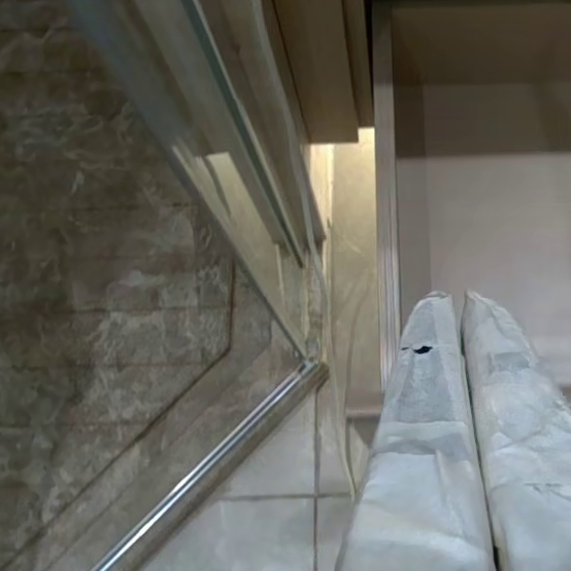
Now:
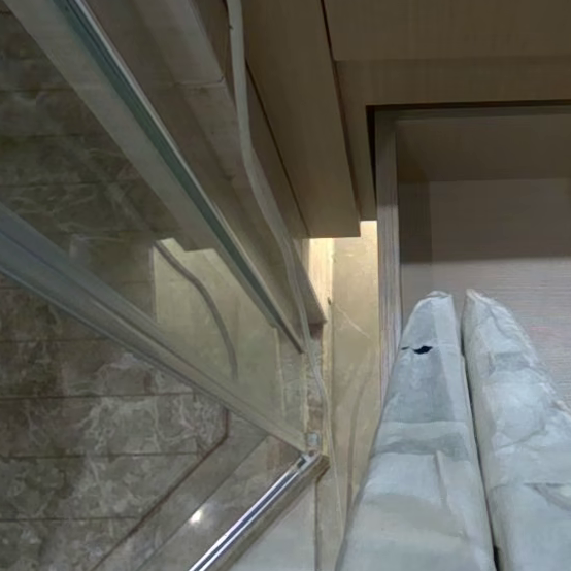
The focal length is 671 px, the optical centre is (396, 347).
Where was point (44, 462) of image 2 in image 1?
[56, 372]
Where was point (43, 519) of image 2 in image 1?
[55, 425]
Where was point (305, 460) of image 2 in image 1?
[305, 365]
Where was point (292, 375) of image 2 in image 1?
[293, 289]
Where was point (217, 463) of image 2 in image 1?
[221, 372]
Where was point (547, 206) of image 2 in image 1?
[534, 107]
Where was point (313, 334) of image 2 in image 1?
[315, 250]
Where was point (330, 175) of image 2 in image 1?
[329, 67]
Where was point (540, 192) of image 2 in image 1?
[527, 94]
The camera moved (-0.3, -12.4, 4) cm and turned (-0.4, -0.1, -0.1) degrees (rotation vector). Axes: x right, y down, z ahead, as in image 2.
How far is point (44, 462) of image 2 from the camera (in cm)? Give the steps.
Match in image 1: (56, 372)
Lens distortion: small
Without the rotation = (56, 372) rotated by (0.4, 0.1, 0.1) degrees = (58, 367)
Disparity in y = 367 - 462 = -95 px
Pixels from centre = 367 - 347 = 20 px
Depth = (focal length × move down - pixels from centre × move ahead) / disparity = (671 × (-12.4) - 20 × 4) / (-95) = (-8320.4 - 80) / (-95) = -8400.4 / (-95) = 88.4 cm
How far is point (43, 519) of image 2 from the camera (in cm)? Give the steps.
Match in image 1: (55, 425)
Lens distortion: small
Without the rotation = (55, 425) rotated by (0.4, 0.1, 0.1) degrees = (57, 420)
Disparity in y = 420 - 519 = -99 px
Pixels from centre = 420 - 347 = 73 px
Depth = (focal length × move down - pixels from centre × move ahead) / disparity = (671 × (-12.4) - 73 × 4) / (-99) = (-8320.4 - 292) / (-99) = -8612.4 / (-99) = 87.0 cm
